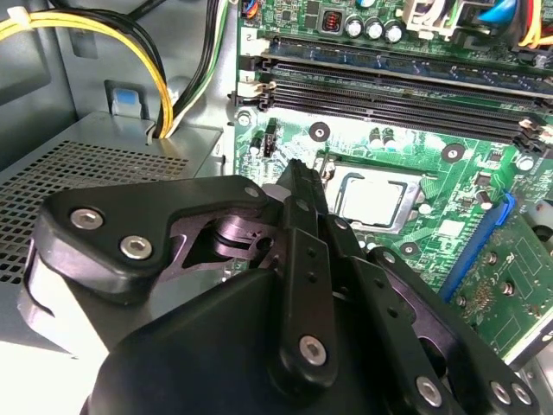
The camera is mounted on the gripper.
**Question:** Which object has the greater depth, the spot at (x=497, y=79) or the socketed cpu at (x=370, y=199)?
**Answer:** The socketed cpu at (x=370, y=199).

**Question:** Of the spot at (x=352, y=154) and the spot at (x=310, y=315), which sits deeper in the scene?
**Answer:** The spot at (x=352, y=154).

**Question:** Give me the depth of the spot at (x=265, y=233). No need to be exact. Spell it out.
**Answer:** Twelve centimetres.

**Question:** Does the spot at (x=225, y=195) appear closer to the camera than the spot at (x=135, y=268) in this picture? Reply YES or NO.
**Answer:** NO.

**Question:** Report the depth value at the spot at (x=91, y=302). No need to be exact. Spell it out.
**Answer:** Seven centimetres.

